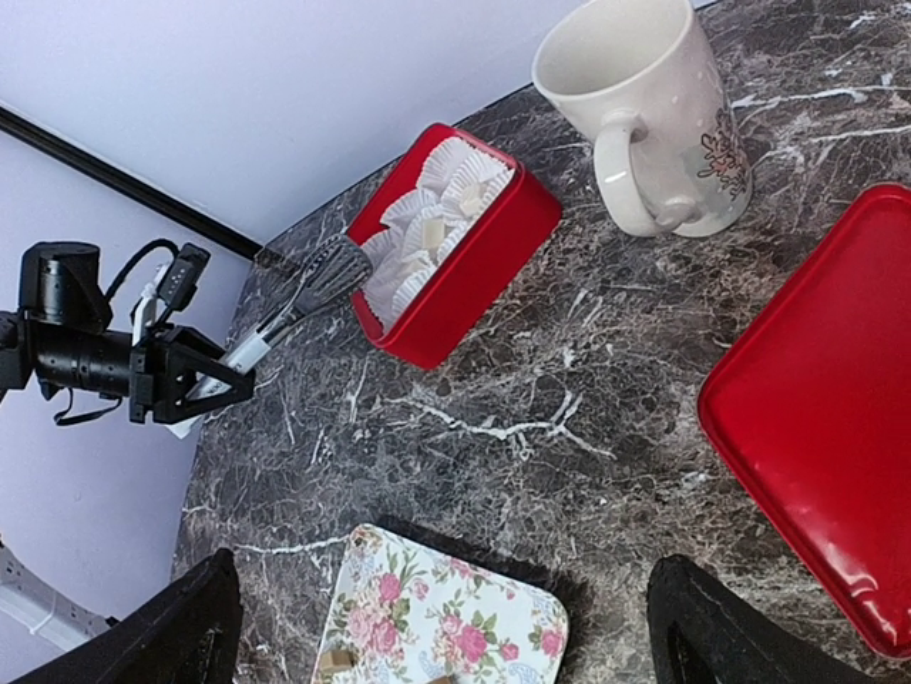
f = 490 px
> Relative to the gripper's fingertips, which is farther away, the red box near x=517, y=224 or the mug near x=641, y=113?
red box
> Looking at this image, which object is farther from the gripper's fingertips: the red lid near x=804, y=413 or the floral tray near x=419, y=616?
floral tray
